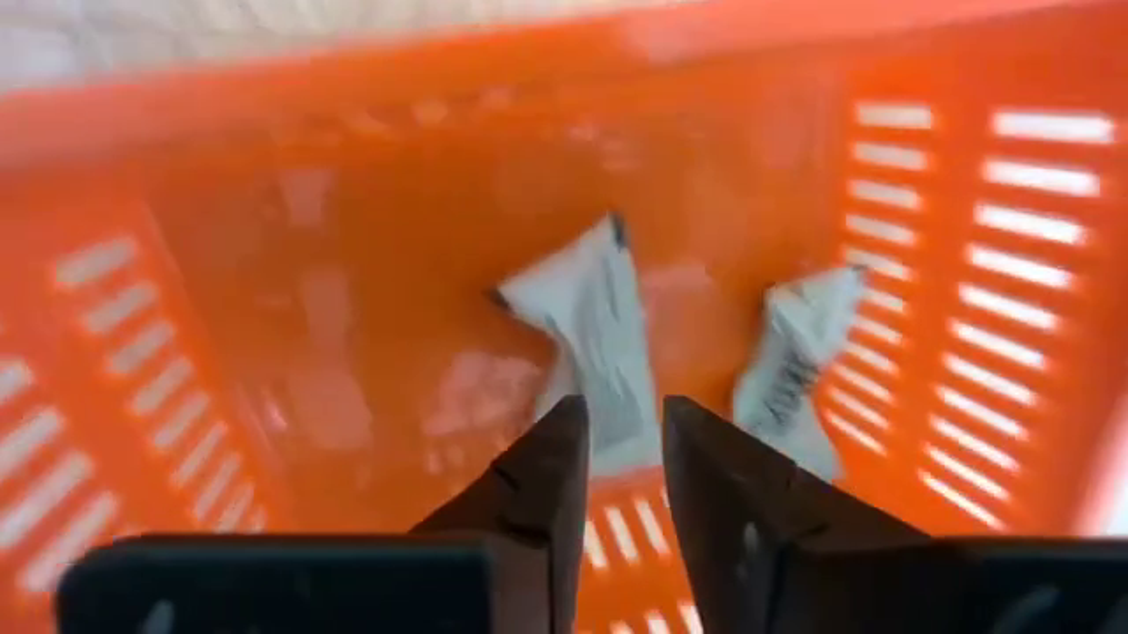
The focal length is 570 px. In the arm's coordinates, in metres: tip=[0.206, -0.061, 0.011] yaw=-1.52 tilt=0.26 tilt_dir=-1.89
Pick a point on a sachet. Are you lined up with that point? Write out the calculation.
Sachet: at (591, 335)
Spot straight below the gripper: (606, 388)
Error right in the picture ≈ -0.003 m
Error up in the picture ≈ 0.011 m
Picture right, in the arm's axes = (cos(yaw), sin(yaw)) = (cos(-1.52), sin(-1.52)) = (0.051, -0.999)
Picture up, in the arm's axes = (-sin(yaw), cos(yaw)) = (0.999, 0.051)
Move = error right · picture right + error up · picture up = -0.003 · (0.051, -0.999) + 0.011 · (0.999, 0.051) = (0.011, 0.004) m
Goal = tip + move = (0.206, -0.061) + (0.011, 0.004) = (0.217, -0.057) m
Distance to move = √(0.011² + 0.004²) = 0.012 m
Lined up (within 0.02 m)? 0.012 < 0.02, so yes
